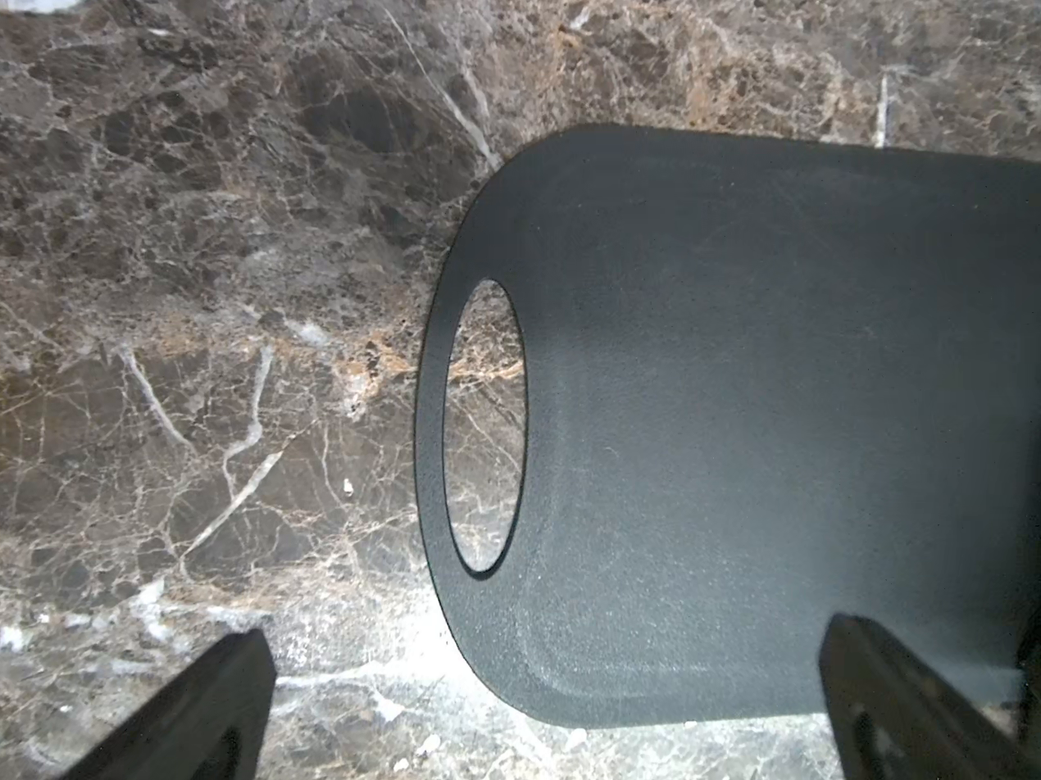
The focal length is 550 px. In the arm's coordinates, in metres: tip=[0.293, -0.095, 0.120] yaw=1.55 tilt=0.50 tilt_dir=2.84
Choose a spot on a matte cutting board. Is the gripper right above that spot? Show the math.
Matte cutting board: at (797, 318)
Going straight down, the gripper lands at: (486, 491)
Error right in the image ≈ 0.123 m
Error up in the image ≈ 0.060 m
Image right, in the arm's axes = (cos(yaw), sin(yaw)) = (cos(1.55), sin(1.55)) = (0.021, 1.000)
Image up, in the arm's axes = (-sin(yaw), cos(yaw)) = (-1.000, 0.021)
Move = error right × image right + error up × image up = 0.123 × (0.021, 1.000) + 0.060 × (-1.000, 0.021) = (-0.057, 0.124) m
New position = tip + move = (0.293, -0.095) + (-0.057, 0.124) = (0.236, 0.029) m
Distance to move = √((-0.057)² + 0.124²) = 0.136 m
Lined up (within 0.02 m)? 0.136 ≥ 0.02, so no
